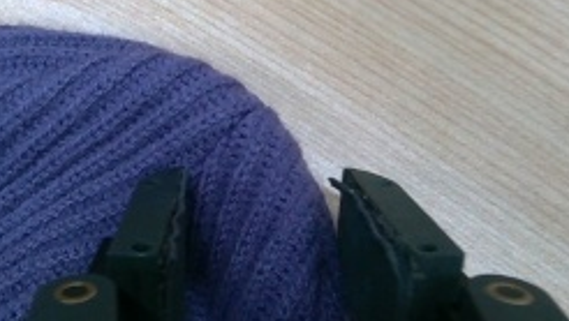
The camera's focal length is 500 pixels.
Query: Which of these is closer to the viewer: pixel 336,128 or the beanie at 21,248?
Result: the beanie at 21,248
Query: Work out whether pixel 512,264 or pixel 322,199 is the more distant one.
Result: pixel 512,264
Query: Verify: pixel 482,266 has smaller depth from the camera than pixel 176,174.
Result: no
Query: Range to pixel 142,211, in centimetres? A rough figure will do.
Result: roughly 8 centimetres
Query: depth of pixel 128,264
Use centimetres. A rough figure will do.
Result: roughly 7 centimetres
